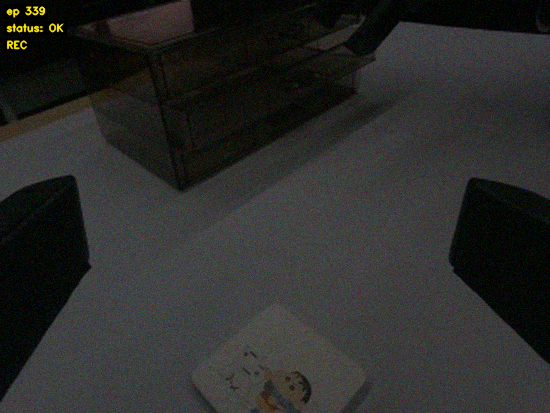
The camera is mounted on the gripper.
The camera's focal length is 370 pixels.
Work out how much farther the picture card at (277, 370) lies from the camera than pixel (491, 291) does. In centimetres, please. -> Just about 8.0 centimeters.
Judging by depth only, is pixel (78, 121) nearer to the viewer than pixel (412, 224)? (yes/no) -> no
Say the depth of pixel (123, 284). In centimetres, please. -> Maybe 21.3 centimeters.
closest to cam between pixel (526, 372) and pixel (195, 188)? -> The nearer one is pixel (526, 372).
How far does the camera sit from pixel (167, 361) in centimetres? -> Approximately 17.4 centimeters.
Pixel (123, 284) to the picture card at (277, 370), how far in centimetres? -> The distance is about 10.6 centimeters.
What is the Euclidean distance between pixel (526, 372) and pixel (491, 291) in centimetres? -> Somewhere around 11.6 centimeters.
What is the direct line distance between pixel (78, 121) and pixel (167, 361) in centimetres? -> roughly 33.0 centimeters
